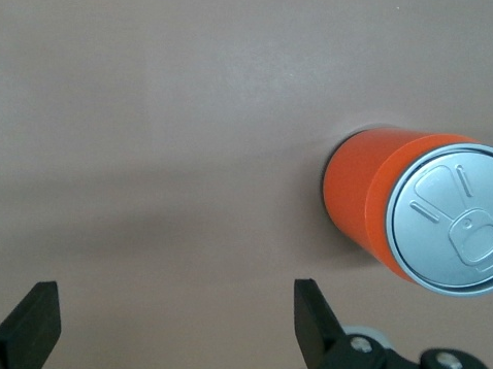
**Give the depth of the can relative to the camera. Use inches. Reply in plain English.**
From where the picture was taken, the can is about 16.4 inches away.

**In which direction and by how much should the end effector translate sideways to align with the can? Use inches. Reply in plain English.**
Centering the tool tip on the can calls for a sideways translation of 10.1 inches to the right.

